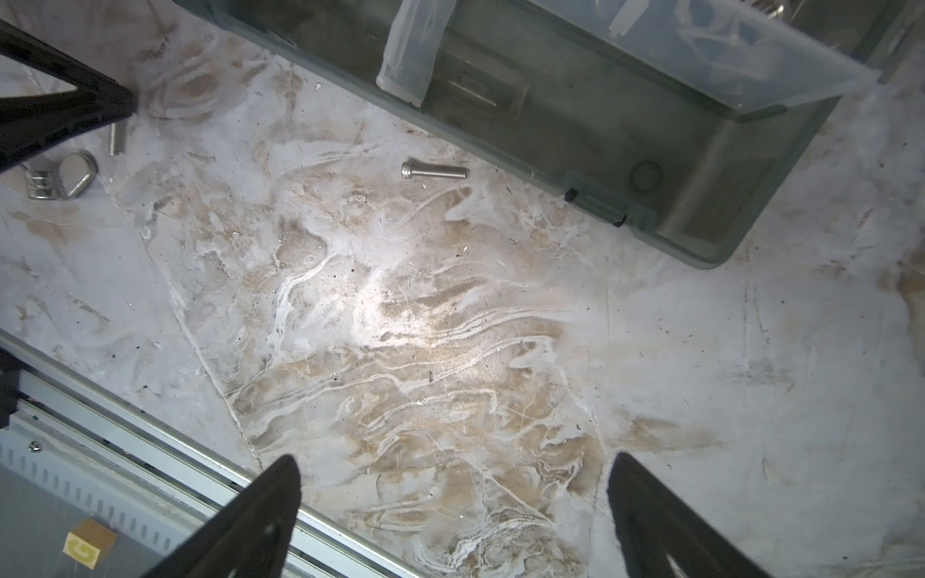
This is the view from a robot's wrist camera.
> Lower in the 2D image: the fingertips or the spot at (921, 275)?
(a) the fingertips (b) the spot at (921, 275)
(a)
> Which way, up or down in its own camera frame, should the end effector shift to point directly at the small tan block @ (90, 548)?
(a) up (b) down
(b)
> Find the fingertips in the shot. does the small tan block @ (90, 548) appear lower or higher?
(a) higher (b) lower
(b)
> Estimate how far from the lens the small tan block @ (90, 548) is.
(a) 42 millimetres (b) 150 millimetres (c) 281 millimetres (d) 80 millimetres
(c)
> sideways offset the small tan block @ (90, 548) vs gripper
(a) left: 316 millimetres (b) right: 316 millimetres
(a)
